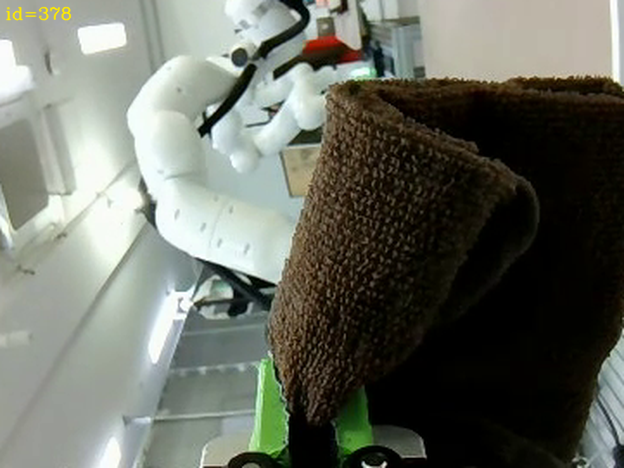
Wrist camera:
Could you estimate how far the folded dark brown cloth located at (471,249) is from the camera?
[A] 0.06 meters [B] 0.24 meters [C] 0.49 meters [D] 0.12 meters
D
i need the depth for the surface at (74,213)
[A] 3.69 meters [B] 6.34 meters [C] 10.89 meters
A
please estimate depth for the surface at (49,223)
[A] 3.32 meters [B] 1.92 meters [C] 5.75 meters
A
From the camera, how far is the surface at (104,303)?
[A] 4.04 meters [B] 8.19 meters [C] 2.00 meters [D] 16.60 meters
A
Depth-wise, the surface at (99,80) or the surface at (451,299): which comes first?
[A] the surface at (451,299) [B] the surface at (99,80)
A
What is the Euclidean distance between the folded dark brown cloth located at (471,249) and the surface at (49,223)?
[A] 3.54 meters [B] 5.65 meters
A
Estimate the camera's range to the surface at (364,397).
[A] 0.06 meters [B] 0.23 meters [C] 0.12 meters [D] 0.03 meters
C
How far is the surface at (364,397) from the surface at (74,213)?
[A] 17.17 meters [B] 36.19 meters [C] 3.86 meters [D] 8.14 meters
C
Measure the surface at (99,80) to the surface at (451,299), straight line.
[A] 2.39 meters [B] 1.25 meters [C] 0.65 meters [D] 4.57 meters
D
